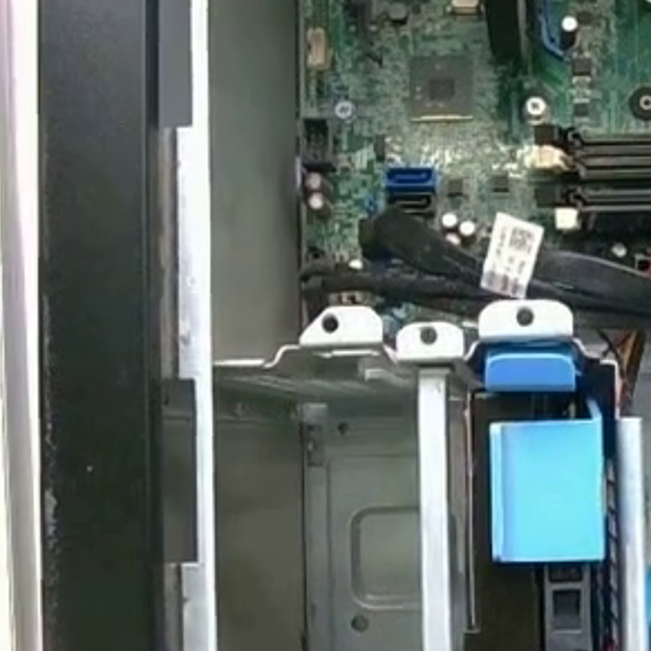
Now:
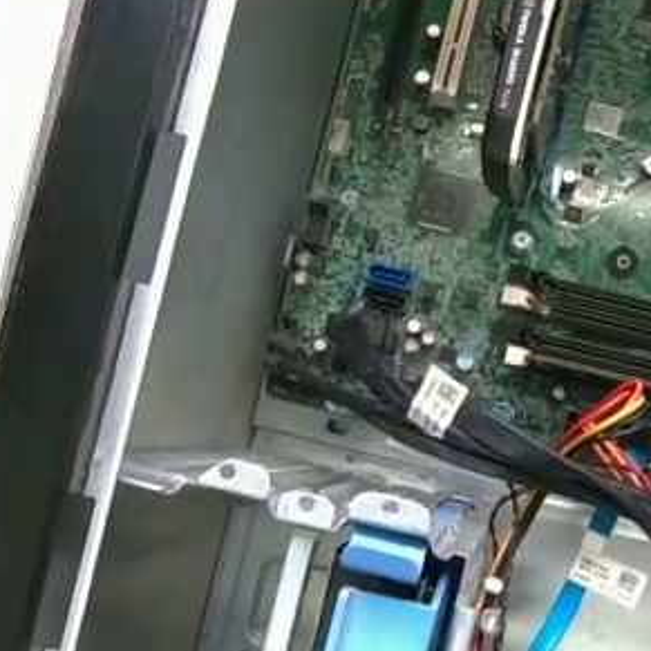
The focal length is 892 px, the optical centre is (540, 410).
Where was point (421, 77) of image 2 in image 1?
out of view
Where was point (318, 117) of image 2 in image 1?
[289, 35]
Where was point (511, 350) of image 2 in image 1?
[560, 213]
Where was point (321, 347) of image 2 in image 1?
[358, 265]
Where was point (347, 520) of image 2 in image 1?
[479, 342]
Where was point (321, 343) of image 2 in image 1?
[356, 262]
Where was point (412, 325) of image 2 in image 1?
[447, 219]
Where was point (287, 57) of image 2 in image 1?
out of view
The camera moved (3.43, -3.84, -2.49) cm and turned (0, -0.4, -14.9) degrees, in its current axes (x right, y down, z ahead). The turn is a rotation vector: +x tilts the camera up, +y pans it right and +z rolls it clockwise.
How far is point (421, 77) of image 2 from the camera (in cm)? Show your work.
In image 1: out of view, so can't triangulate
Depth ≈ 32.4 cm
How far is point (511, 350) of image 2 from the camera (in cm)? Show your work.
In image 1: (560, 213)
Lens distortion: small
Without the rotation = (560, 213) rotated by (0, 0.4, 14.9) degrees = (616, 226)
Disparity in y = 226 − 350 = -124 px
Pixels from centre = 226 − 410 = -184 px
Depth = (focal length × move down − pixels from centre × move ahead) ÷ disparity = (892 × (-3.84) − (-184) × (-2.49)) ÷ (-124) = (-3425.28 − 458.16) ÷ (-124) = -3883.44 ÷ (-124) = 31.3 cm
